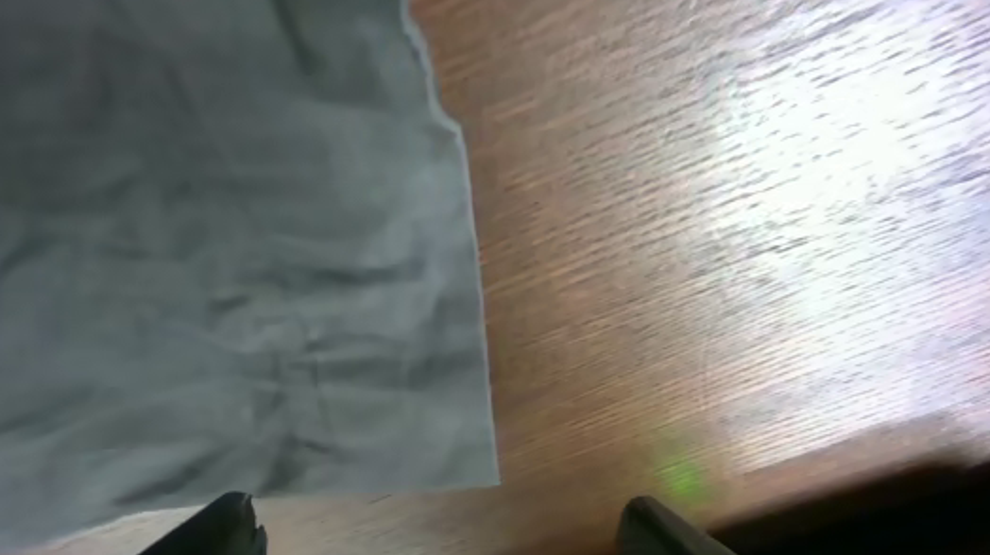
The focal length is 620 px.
- axial distance tip to the green glint at <673, 472>: 8.7 centimetres
- the green glint at <673, 472> sideways distance from gripper: 7.7 centimetres right
